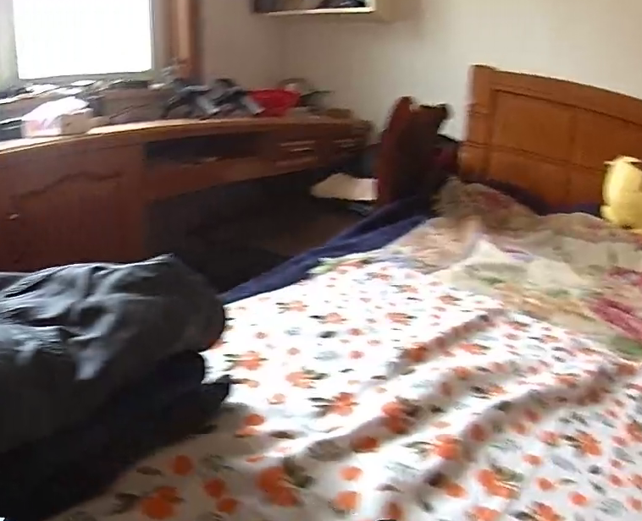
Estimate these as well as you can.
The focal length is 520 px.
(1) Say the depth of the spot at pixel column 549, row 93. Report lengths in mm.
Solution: 1571 mm.
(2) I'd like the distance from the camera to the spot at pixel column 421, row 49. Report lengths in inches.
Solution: 69.4 in.
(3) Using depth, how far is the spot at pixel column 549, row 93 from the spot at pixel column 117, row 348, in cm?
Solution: 163.2 cm.
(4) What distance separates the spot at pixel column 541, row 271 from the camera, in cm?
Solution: 108.7 cm.
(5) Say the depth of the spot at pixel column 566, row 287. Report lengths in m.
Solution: 1.005 m.
